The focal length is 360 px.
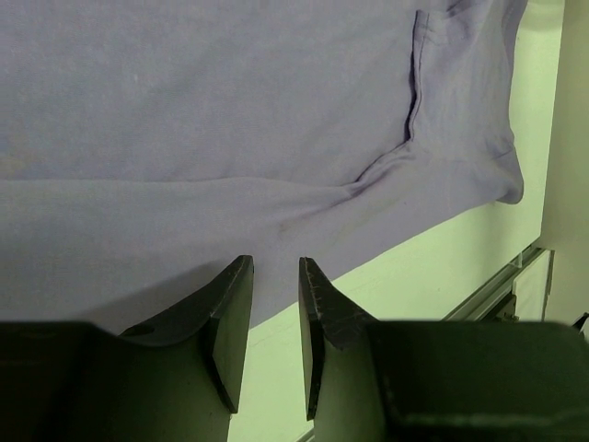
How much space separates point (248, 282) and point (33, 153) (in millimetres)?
90

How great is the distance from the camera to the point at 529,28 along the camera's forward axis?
0.45 meters

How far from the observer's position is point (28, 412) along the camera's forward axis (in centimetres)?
3.0

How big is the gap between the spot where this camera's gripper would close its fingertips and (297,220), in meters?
0.07

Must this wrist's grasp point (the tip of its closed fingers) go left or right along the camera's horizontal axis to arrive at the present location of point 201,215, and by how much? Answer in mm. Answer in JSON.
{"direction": "left", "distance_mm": 36}

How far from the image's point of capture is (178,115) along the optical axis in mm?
161

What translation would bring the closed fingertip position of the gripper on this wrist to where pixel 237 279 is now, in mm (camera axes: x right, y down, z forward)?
(-10, 1, -35)

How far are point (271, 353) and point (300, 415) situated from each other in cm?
6.4

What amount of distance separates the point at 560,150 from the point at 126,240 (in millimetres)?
694

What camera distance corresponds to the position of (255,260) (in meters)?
0.20

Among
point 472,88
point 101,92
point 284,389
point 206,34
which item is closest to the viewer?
point 101,92

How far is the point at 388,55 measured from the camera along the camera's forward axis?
0.26 meters

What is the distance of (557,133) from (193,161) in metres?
0.65

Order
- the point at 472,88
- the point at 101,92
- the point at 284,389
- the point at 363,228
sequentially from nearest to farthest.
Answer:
the point at 101,92
the point at 284,389
the point at 363,228
the point at 472,88

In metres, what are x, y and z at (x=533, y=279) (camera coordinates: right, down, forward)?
(0.424, 0.095, 0.617)

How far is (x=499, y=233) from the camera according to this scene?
0.48 metres

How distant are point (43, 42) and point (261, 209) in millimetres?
115

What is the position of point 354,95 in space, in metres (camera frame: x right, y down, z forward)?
(0.045, -0.086, 0.239)

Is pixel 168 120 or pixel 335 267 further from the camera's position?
pixel 335 267

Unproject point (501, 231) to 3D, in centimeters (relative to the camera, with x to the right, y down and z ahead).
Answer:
(28.6, 0.9, 48.0)

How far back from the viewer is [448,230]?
1.208 ft

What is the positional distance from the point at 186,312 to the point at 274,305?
0.428 feet

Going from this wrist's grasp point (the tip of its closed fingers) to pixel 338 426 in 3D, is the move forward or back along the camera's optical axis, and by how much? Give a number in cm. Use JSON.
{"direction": "back", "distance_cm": 9.1}

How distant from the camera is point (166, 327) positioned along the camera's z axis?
77mm

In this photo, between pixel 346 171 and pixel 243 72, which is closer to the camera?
pixel 243 72

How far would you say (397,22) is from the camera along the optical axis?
25.9cm

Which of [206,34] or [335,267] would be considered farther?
[335,267]
